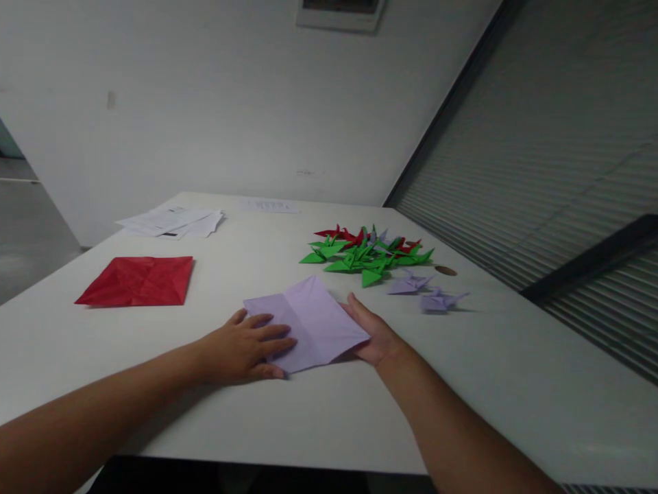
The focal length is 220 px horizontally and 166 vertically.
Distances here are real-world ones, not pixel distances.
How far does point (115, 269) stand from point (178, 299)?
197 millimetres

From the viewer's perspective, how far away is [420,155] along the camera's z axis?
3.860ft

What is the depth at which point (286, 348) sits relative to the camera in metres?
0.365

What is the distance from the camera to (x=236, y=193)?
107.6 cm

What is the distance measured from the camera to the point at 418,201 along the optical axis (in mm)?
1153

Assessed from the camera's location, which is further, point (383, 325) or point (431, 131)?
point (431, 131)

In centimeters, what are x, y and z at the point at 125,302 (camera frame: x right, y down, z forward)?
(-39.0, 14.5, 33.1)

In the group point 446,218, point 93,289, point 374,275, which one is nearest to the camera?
point 93,289

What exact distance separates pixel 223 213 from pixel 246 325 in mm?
612

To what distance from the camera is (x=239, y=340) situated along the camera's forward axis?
0.319 metres

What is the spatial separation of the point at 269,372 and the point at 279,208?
0.824 m

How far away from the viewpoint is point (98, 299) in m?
0.309

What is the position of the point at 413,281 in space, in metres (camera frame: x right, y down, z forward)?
(0.195, 0.113, 0.622)

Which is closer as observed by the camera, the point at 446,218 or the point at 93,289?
the point at 93,289

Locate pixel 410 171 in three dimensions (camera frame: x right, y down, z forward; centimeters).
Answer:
(36.8, -48.2, 121.6)

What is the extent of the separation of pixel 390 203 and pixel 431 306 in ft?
2.977

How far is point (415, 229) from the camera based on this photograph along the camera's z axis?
3.474ft

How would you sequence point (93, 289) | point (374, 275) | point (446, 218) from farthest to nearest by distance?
point (446, 218) > point (374, 275) > point (93, 289)

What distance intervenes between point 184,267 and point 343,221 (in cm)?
67.9

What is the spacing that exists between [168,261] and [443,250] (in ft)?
2.993

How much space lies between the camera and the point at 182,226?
2.099 ft

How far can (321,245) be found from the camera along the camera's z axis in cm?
69.2
